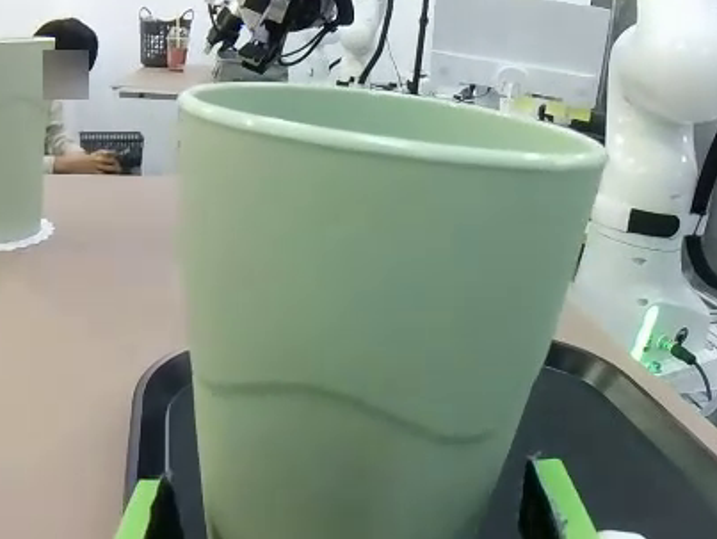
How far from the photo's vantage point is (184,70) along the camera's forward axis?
94.42 inches

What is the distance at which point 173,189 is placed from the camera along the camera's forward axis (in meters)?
0.644

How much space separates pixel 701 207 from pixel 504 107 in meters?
1.683

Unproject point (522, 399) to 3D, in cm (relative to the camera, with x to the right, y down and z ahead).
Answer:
(3.3, 2.6, 12.5)

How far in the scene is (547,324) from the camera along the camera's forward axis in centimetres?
11.7

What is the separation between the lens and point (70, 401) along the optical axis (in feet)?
0.924

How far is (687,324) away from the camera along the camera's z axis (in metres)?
0.679

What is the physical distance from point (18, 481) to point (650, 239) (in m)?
0.610

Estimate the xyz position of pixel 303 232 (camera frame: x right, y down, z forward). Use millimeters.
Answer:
(-8, -6, 95)

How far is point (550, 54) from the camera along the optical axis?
6.731 feet

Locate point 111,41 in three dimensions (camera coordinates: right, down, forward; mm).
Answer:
(-1169, -1072, 2763)

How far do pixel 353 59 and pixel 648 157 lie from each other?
1485mm

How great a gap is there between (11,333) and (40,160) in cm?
19.0

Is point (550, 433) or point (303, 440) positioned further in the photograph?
point (550, 433)

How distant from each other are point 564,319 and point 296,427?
0.368 metres

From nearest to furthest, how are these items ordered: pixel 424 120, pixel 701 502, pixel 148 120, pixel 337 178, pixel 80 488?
pixel 337 178
pixel 424 120
pixel 80 488
pixel 701 502
pixel 148 120

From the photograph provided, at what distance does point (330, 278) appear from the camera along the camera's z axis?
97 mm

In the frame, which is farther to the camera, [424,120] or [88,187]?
[88,187]

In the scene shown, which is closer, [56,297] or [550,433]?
[550,433]

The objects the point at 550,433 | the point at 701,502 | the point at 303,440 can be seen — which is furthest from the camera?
the point at 550,433

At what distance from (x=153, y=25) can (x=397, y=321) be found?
8.879 feet

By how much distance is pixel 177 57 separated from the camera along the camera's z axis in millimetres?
2423

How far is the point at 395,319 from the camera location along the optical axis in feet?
0.325
